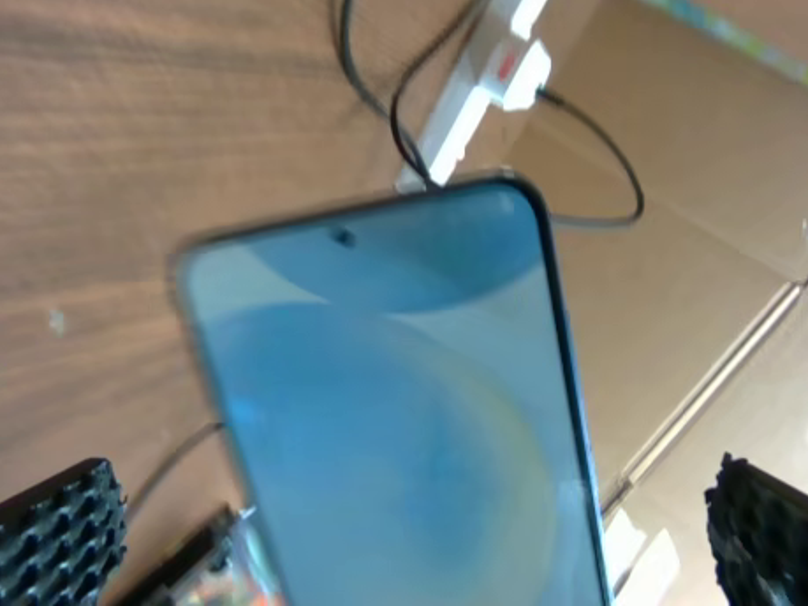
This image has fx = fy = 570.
Prompt: How far laterally do the gripper fingers have to travel to be aligned with the phone at (375, 312)?
Response: My estimate is 0.5cm to the left.

Prompt: how far ahead along the gripper direction is the phone at (375, 312)
Response: I'd say 3.6cm.

